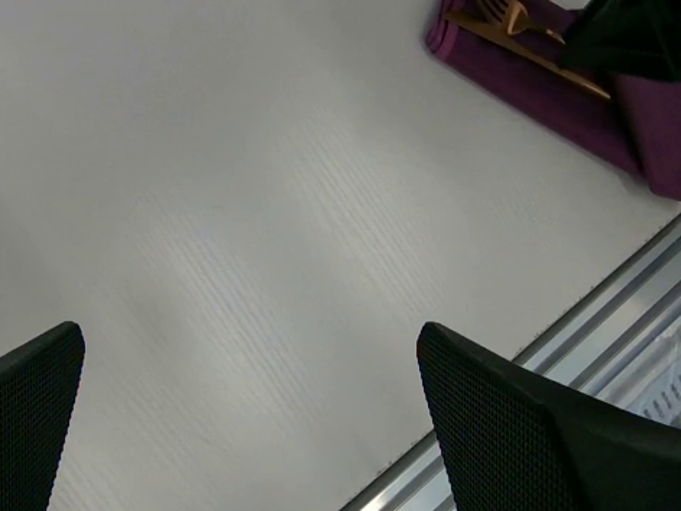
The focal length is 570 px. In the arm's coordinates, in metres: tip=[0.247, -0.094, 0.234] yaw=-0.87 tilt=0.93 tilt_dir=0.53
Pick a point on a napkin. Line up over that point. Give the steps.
Napkin: at (660, 131)
Where the gripper would land: (175, 306)
Gap right in the image: about 0.361 m
Gap up in the image: about 0.131 m
Image right, in the arm's axes = (cos(yaw), sin(yaw)) = (cos(-0.87), sin(-0.87)) = (0.645, -0.764)
Image up, in the arm's axes = (-sin(yaw), cos(yaw)) = (0.764, 0.645)
Move = gap right * image right + gap up * image up = 0.361 * (0.645, -0.764) + 0.131 * (0.764, 0.645) = (0.333, -0.191) m
Target = tip + move = (0.247, -0.094) + (0.333, -0.191) = (0.580, -0.285) m
Distance to move = sqrt(0.333^2 + (-0.191)^2) = 0.384 m
Lined up before the move (within 0.02 m)? 0.384 >= 0.02, so no
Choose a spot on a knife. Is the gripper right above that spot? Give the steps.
Knife: at (483, 29)
Where the gripper would land: (175, 306)
Gap right in the image: about 0.214 m
Gap up in the image: about 0.196 m
Image right, in the arm's axes = (cos(yaw), sin(yaw)) = (cos(-0.87), sin(-0.87)) = (0.645, -0.764)
Image up, in the arm's axes = (-sin(yaw), cos(yaw)) = (0.764, 0.645)
Move = gap right * image right + gap up * image up = 0.214 * (0.645, -0.764) + 0.196 * (0.764, 0.645) = (0.288, -0.037) m
Target = tip + move = (0.247, -0.094) + (0.288, -0.037) = (0.535, -0.131) m
Distance to move = sqrt(0.288^2 + (-0.037)^2) = 0.290 m
Lined up (within 0.02 m)? 0.290 >= 0.02, so no
